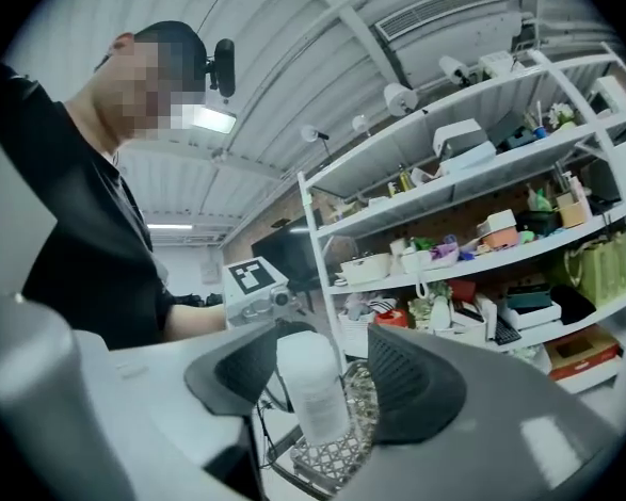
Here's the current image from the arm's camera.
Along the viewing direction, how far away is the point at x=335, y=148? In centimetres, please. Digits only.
170.8
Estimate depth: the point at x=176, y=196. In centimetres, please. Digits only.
226.9
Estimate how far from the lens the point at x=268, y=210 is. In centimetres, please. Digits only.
280.5
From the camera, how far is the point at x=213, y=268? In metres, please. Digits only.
4.449
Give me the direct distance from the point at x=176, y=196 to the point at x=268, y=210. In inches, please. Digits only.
66.0
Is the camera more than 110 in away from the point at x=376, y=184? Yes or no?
No.
